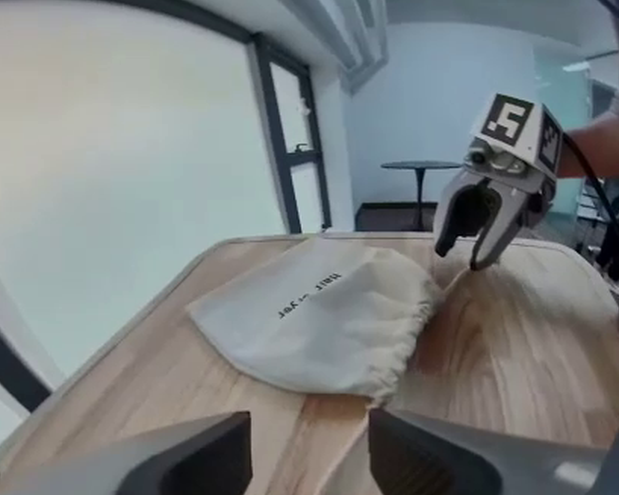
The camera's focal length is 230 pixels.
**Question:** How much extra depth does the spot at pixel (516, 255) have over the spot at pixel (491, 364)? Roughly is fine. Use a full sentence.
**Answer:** The front-to-back separation from the spot at pixel (491, 364) back to the spot at pixel (516, 255) is 0.17 m.

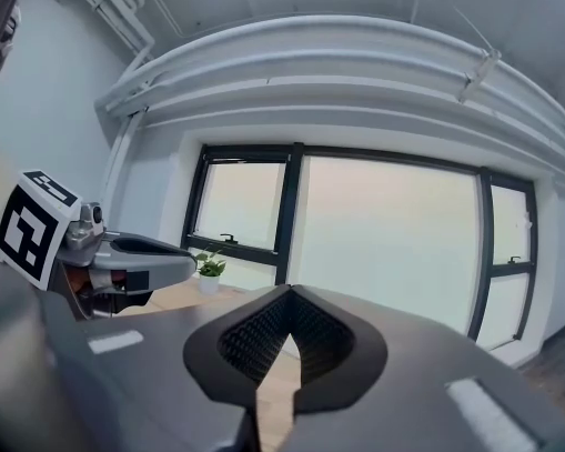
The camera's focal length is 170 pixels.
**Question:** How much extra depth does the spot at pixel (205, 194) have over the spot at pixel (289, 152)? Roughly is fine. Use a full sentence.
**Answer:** The front-to-back separation from the spot at pixel (289, 152) back to the spot at pixel (205, 194) is 0.21 m.

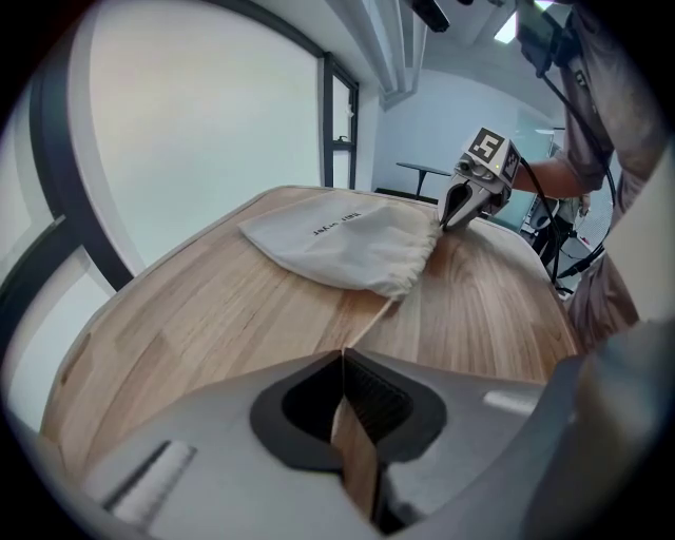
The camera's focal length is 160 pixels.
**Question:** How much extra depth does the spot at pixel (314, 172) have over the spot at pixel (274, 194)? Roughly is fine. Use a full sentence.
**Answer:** The front-to-back separation from the spot at pixel (274, 194) back to the spot at pixel (314, 172) is 0.89 m.

